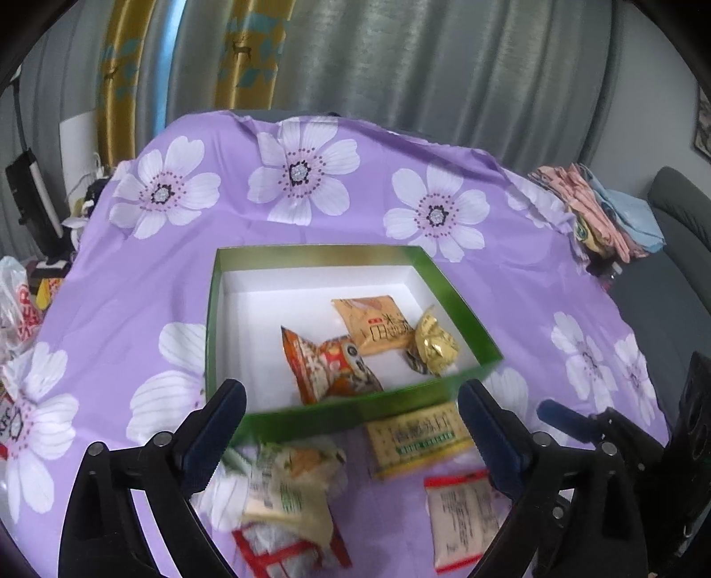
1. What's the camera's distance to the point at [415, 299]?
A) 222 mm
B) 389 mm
B
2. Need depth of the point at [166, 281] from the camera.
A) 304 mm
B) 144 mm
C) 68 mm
A
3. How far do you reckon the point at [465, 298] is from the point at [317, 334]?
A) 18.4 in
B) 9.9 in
B
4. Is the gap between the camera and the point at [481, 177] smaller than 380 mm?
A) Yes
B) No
B
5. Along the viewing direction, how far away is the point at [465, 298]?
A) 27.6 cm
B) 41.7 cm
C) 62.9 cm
B
